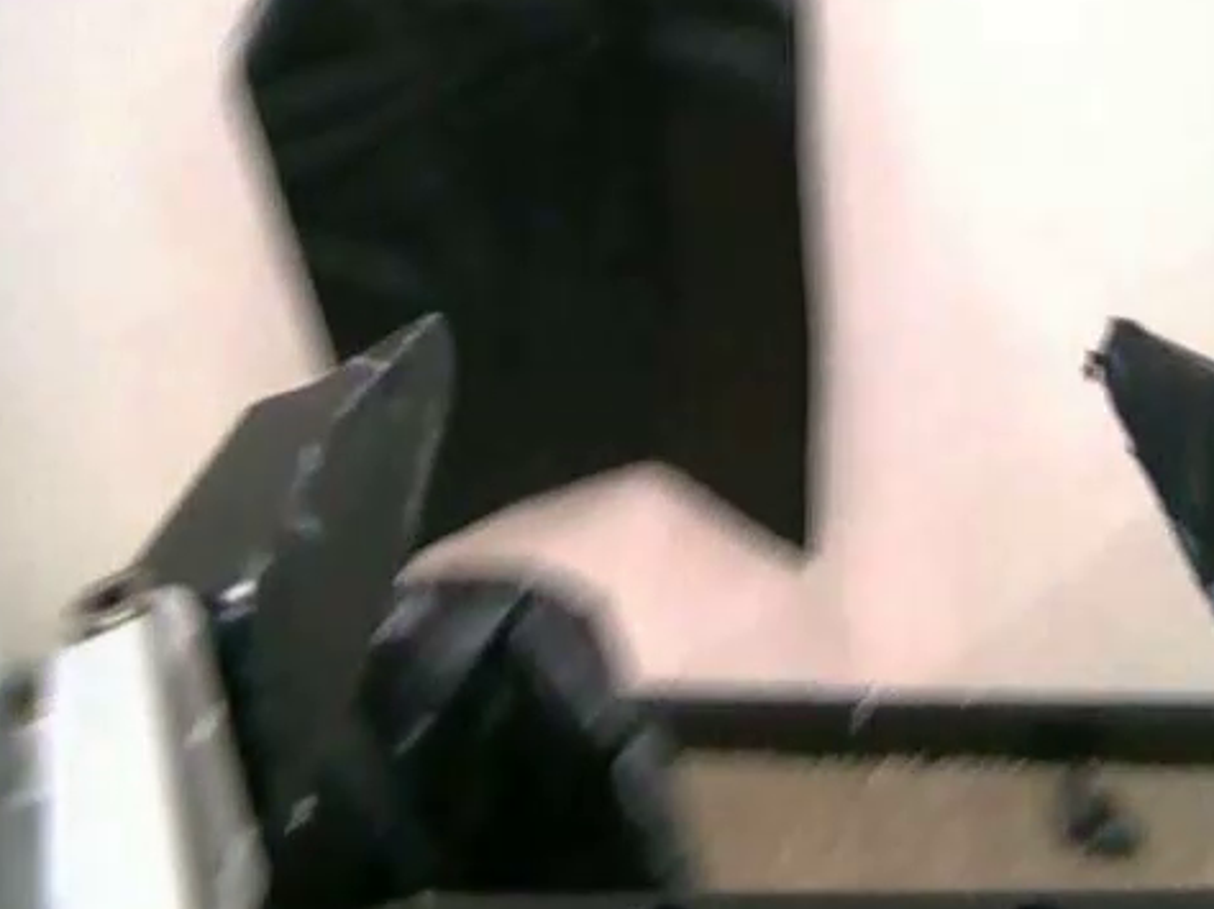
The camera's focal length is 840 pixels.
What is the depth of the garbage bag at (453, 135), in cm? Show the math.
Physical size: about 26.0 cm
Opposite edges: (267, 143), (797, 123)
Size in pixels = sqrt((797 - 267)^2 + (143 - 123)^2) = 530 px
Distance from the camera = focal length * physical size / size in pixels = 840 * 26.0 / 530 = 41.2 cm
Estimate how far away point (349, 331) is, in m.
0.460
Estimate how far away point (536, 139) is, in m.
0.429
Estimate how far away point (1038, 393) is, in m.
0.493
